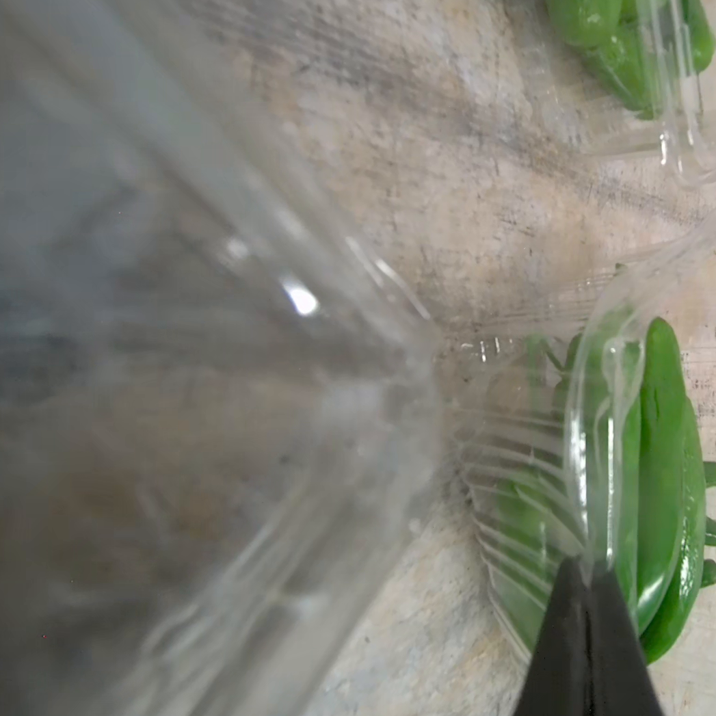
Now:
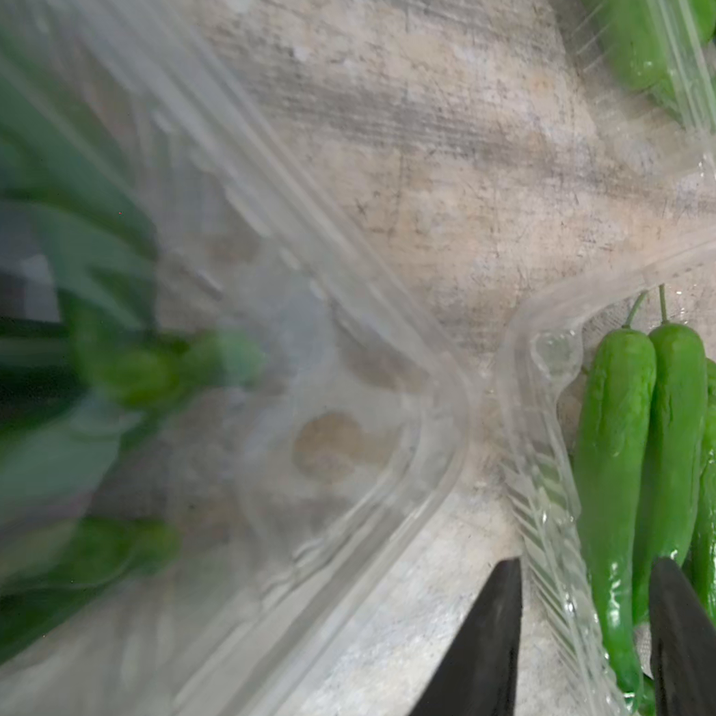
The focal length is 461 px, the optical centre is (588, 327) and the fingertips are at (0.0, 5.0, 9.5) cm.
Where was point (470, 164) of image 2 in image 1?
[361, 97]
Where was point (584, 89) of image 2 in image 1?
[512, 33]
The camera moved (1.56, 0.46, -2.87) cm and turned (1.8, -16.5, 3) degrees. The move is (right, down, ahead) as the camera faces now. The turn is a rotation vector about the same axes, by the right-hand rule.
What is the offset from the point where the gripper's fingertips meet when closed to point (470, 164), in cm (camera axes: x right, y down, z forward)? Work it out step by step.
Same point in image 1: (361, 97)
Lens distortion: small
Without the rotation = (361, 97) rotated by (-1.8, 16.5, -3) degrees = (501, 143)
Disparity in x = 501 - 470 = 31 px
Pixels from centre = 501 - 588 = -87 px
Depth = (focal length * move right - pixels from centre * move ahead) / disparity = (461 * 1.56 - (-87) * (-2.87)) / 31 = (719.16 - 249.69) / 31 = 469.47 / 31 = 15.1 cm
Right of the camera ≈ -3.9 cm
Down from the camera ≈ -5.0 cm
Offset = (right, down, depth) - fingertips = (-3.9, -5.0, 15.1) - (0.0, 5.0, 9.5) = (-3.9, -10.0, 5.6) cm
Would the fingertips close on that exact spot? no
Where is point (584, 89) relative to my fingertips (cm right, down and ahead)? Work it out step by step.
Same point in image 1: (512, 33)
Lens distortion: small
Without the rotation = (512, 33) rotated by (-1.8, 16.5, -3) degrees = (631, 57)
Disparity in x = 631 - 584 = 47 px
Pixels from centre = 631 - 588 = 43 px
Depth = (focal length * move right - pixels from centre * move ahead) / disparity = (461 * 1.56 - 43 * (-2.87)) / 47 = (719.16 - (-123.41)) / 47 = 842.57 / 47 = 17.9 cm
Right of the camera ≈ -0.2 cm
Down from the camera ≈ -8.7 cm
Offset = (right, down, depth) - fingertips = (-0.2, -8.7, 17.9) - (0.0, 5.0, 9.5) = (-0.2, -13.7, 8.4) cm
Would the fingertips close on that exact spot? no
